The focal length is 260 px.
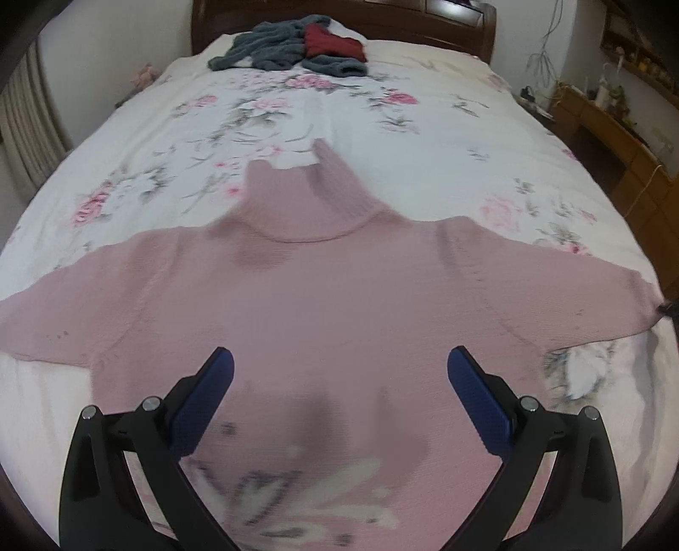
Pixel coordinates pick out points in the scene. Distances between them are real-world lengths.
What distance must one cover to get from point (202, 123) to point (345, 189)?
0.407 meters

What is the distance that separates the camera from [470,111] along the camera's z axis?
523mm

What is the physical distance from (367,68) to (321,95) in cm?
27.8

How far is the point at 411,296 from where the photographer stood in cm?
23.8

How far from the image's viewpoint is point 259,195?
0.307 meters

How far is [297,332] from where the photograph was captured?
216 mm

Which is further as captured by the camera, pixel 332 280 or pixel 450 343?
pixel 332 280

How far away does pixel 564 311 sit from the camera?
0.220m

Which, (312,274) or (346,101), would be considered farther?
(346,101)

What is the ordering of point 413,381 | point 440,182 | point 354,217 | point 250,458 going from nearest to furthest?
point 250,458, point 413,381, point 354,217, point 440,182

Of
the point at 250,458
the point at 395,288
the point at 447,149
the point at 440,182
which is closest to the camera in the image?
the point at 250,458

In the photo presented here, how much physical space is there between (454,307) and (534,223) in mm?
221

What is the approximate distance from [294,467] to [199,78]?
1.090 m

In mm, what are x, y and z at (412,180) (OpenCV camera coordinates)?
(100, -139, 340)

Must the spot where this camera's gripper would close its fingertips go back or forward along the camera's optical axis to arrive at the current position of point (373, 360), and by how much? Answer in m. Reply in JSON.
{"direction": "forward", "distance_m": 0.074}

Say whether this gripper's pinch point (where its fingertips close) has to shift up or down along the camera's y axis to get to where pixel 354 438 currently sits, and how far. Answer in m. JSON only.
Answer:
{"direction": "down", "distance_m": 0.084}

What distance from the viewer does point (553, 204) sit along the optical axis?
1.070 ft

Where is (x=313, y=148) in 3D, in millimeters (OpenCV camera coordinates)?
(-38, -178, 324)

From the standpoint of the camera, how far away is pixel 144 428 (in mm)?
50

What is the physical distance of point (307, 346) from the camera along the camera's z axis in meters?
0.210

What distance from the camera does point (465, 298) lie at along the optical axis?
9.28 inches

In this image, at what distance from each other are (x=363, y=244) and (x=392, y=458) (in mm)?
205

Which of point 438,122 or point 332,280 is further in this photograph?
point 438,122

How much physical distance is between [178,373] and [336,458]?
14.7cm

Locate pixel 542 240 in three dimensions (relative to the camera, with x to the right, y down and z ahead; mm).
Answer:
(287, -55, 286)

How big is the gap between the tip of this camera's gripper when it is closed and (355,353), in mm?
82

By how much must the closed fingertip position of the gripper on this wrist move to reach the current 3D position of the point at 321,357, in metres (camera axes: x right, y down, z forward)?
(-0.016, 0.029, 0.074)
